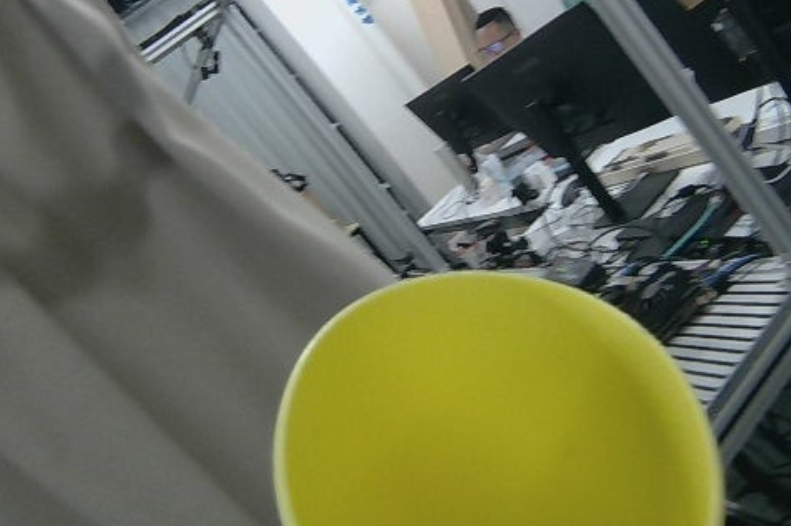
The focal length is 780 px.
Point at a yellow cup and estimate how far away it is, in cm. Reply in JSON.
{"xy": [478, 411], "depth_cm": 17.3}
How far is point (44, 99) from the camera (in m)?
0.702
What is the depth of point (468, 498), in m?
0.168
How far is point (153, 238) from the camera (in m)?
0.724
